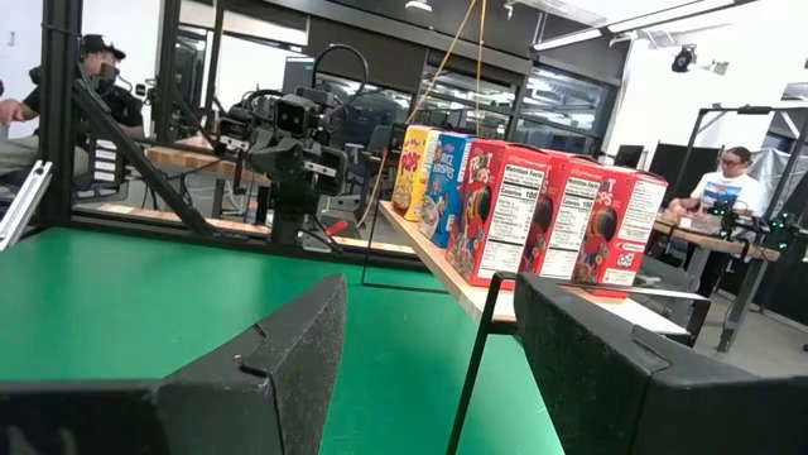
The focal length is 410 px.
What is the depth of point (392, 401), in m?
0.396
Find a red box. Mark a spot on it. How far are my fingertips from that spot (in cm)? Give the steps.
Where the fingertips would meet: pixel (440, 295), depth ≈ 10.9 cm
Red box: pixel (509, 166), depth ≈ 32.8 cm
Ahead = object depth − fingertip depth = 32.8 − 10.9 = 21.9 cm
Right of the fingertips ≈ 7.6 cm
Down from the fingertips ≈ -6.5 cm
Total distance = √(ahead² + right² + down²) = √(21.9² + 7.6² + (-6.5)²) = 24.1 cm
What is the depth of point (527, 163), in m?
0.330
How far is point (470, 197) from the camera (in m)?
0.382
